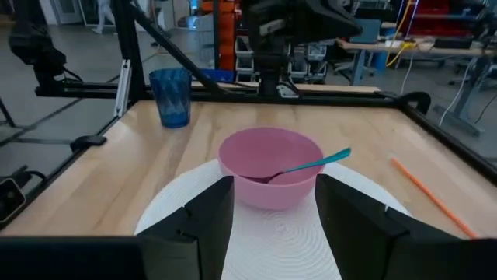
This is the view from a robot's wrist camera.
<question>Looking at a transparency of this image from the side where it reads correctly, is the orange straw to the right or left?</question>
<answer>right</answer>
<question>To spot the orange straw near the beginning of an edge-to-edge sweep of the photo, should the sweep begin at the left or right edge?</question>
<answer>right</answer>
